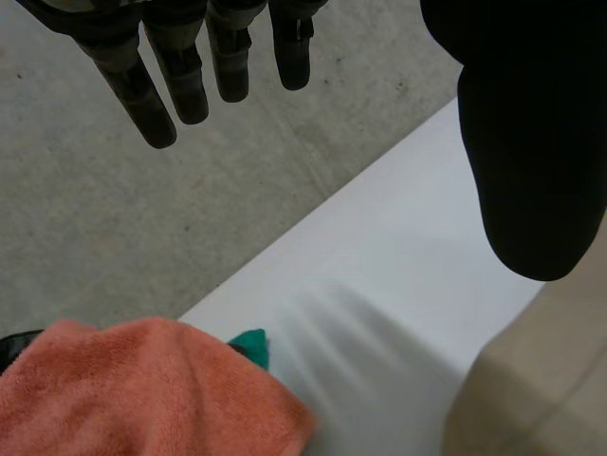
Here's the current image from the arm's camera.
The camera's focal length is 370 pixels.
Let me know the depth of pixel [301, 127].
From where the picture was taken, pixel [301, 127] is about 0.584m away.
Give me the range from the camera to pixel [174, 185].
The distance from the camera to pixel [174, 185] is 0.540m.
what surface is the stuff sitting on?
It's on a plain white surface, like a tabletop.
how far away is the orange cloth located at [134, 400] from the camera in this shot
The distance between the lens and the orange cloth located at [134, 400] is 0.217m.
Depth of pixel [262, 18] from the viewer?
The camera is separated from pixel [262, 18] by 0.539m.
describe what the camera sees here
Black robot fingers hang over a white surface with a fuzzy orange cloth, a bit of green material and a tan item at its edges, with a grey floor beyond.
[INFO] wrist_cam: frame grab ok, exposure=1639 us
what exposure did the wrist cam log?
1639 us
